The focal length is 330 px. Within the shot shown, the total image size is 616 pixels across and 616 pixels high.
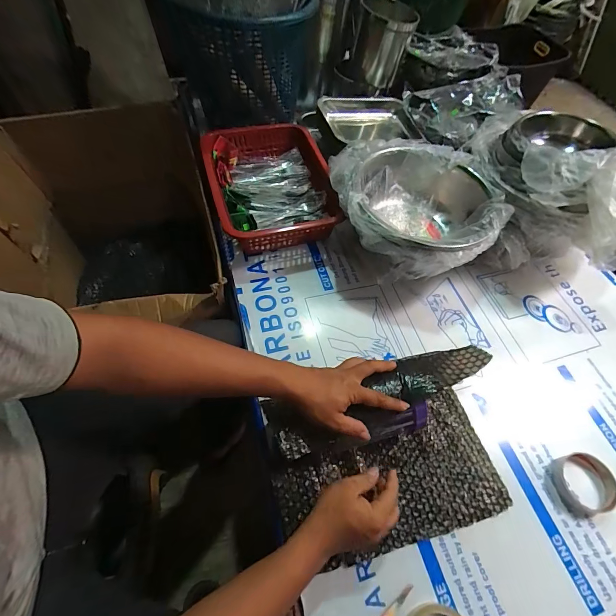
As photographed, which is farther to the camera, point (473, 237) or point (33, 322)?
point (473, 237)

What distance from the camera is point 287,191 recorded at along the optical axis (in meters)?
0.76

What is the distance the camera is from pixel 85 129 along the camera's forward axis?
0.89 meters

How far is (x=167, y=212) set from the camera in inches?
43.20

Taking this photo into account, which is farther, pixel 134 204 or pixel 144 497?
pixel 134 204

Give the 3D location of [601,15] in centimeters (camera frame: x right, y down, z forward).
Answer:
(166.4, -164.9, 181.3)

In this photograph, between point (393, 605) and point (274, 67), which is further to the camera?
point (274, 67)

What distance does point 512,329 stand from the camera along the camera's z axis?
0.64m

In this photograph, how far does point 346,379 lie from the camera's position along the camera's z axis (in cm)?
43.5

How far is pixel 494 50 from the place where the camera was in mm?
866

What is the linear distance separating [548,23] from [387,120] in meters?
1.86

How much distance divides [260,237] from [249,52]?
359 millimetres

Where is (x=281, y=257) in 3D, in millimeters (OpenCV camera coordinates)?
(-53, -104, 695)

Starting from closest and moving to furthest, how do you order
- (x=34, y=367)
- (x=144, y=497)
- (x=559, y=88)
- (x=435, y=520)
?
1. (x=34, y=367)
2. (x=435, y=520)
3. (x=144, y=497)
4. (x=559, y=88)

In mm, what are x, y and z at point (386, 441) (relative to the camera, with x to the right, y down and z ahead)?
(124, 208, 512)

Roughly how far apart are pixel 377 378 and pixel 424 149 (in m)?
0.51

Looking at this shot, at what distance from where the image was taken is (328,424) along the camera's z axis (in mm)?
416

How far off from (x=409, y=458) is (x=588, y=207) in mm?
536

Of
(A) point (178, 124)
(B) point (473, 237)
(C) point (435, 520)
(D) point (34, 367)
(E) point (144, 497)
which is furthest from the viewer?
(A) point (178, 124)

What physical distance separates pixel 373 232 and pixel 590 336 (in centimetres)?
47.8

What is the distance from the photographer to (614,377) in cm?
57.8

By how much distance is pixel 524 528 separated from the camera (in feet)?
1.50

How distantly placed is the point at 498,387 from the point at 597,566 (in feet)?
0.85
